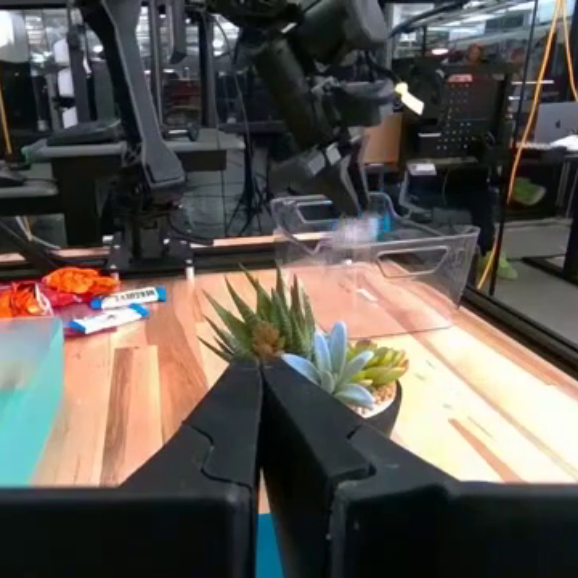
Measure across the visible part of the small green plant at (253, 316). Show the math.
Actual size: about 6.7 cm
Opposite edges: (217, 316), (312, 316)
Size in the image = 312 - 217 = 95 px
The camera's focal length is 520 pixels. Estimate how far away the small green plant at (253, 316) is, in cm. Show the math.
Depth = focal length * actual size / size in the image = 520 * 6.7 / 95 = 36.7 cm
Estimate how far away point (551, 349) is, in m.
0.491
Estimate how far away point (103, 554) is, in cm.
3.6
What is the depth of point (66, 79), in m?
2.454
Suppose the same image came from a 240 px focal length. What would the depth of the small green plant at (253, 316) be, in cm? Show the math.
Depth = focal length * actual size / size in the image = 240 * 6.7 / 95 = 16.9 cm
